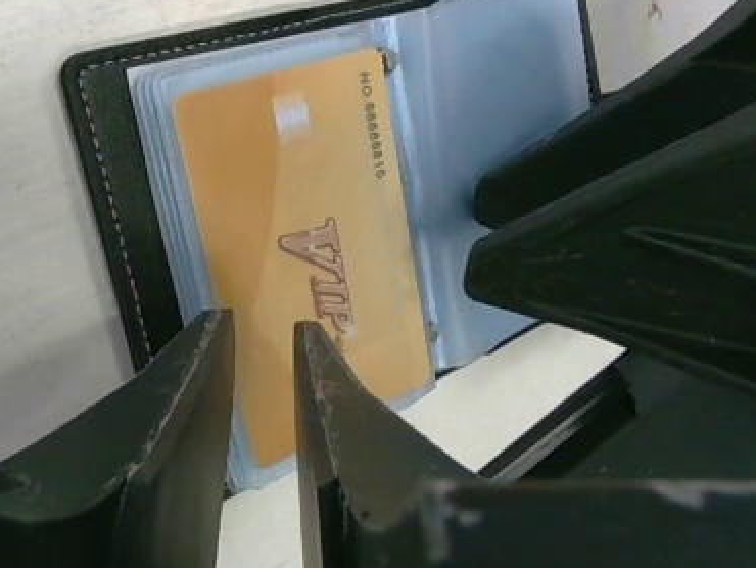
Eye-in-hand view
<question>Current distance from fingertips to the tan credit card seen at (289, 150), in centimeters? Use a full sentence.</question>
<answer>The distance from the fingertips to the tan credit card seen at (289, 150) is 4.5 centimeters.</answer>
